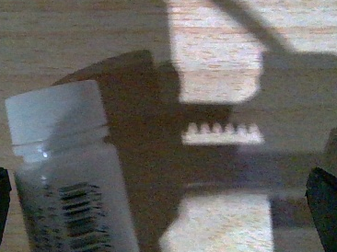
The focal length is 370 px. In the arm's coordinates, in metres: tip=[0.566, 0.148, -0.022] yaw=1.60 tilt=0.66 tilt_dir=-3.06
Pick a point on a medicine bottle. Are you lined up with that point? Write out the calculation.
Medicine bottle: pixel (74, 193)
Where the gripper would land if lowered straight down: (152, 178)
Error right in the image ≈ -0.019 m
Error up in the image ≈ -0.001 m
Image right, in the arm's axes = (cos(yaw), sin(yaw)) = (cos(1.60), sin(1.60)) = (-0.029, 1.000)
Image up, in the arm's axes = (-sin(yaw), cos(yaw)) = (-1.000, -0.029)
Move = error right * image right + error up * image up = -0.019 * (-0.029, 1.000) + (-0.001) * (-1.000, -0.029) = (0.002, -0.019) m
New position = tip + move = (0.566, 0.148) + (0.002, -0.019) = (0.568, 0.129) m
Distance to move = sqrt(0.002^2 + (-0.019)^2) = 0.019 m
Lined up (within 0.02 m)? 0.019 < 0.02, so yes
